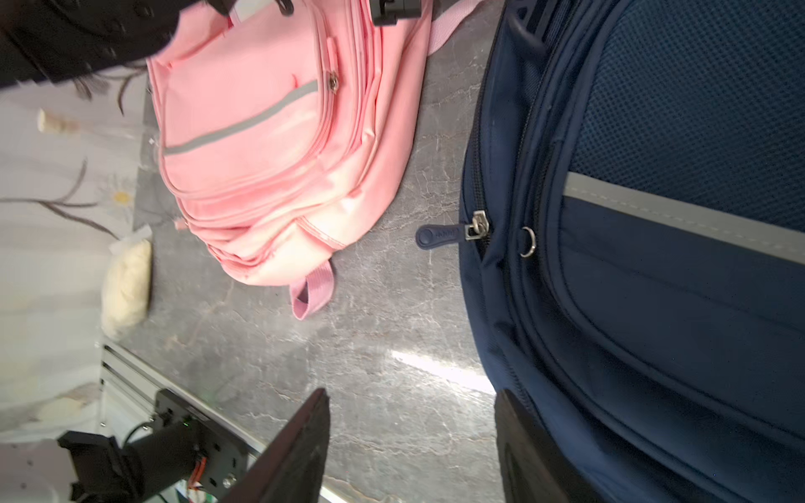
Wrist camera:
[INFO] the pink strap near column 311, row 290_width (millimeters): 30
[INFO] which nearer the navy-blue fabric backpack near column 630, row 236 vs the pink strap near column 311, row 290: navy-blue fabric backpack
